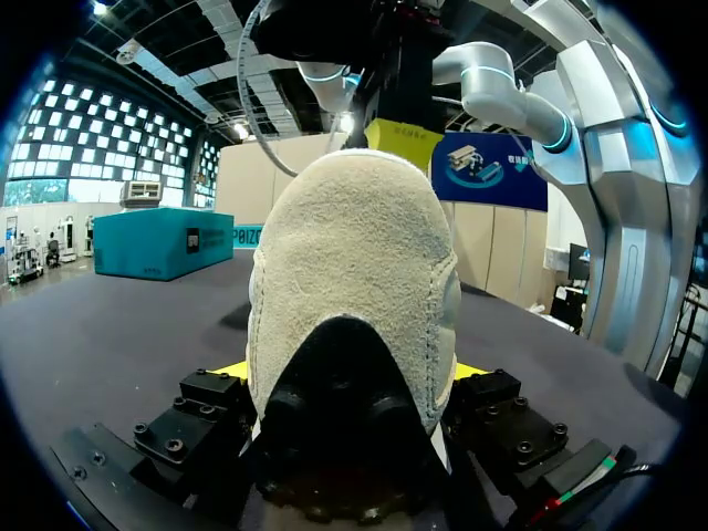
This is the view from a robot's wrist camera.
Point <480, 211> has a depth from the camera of 209.1 cm.
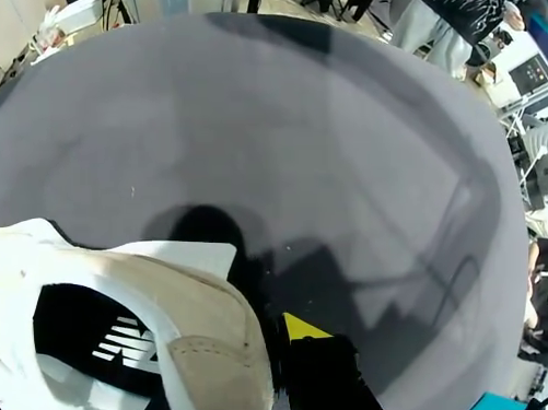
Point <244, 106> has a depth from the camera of 17.8 cm.
